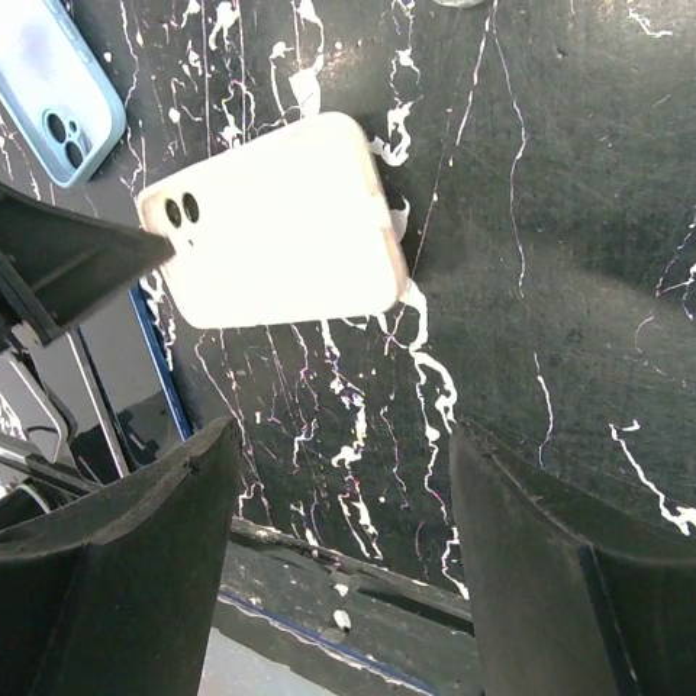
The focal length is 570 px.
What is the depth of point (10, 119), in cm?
34.4
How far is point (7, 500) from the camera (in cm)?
56.0
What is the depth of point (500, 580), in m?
0.10
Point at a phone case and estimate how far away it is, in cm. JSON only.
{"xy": [279, 228], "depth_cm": 25.0}
